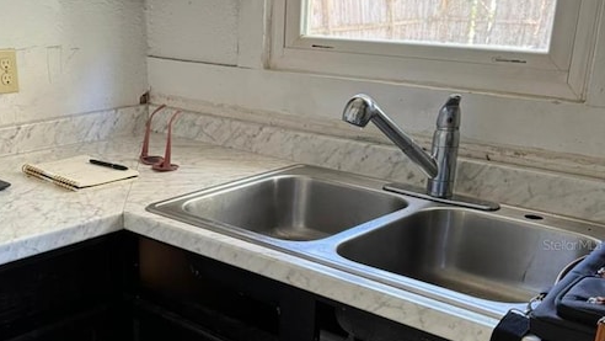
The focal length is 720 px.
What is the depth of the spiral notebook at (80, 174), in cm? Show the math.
Opposite edges: (22, 167), (137, 176)
Physical span: about 28.9 cm
Span in pixels = sqrt((137 - 22)^2 + (176 - 167)^2) = 115 px
Distance = focal length * physical span / span in pixels = 720 * 28.9 / 115 = 180.9 cm
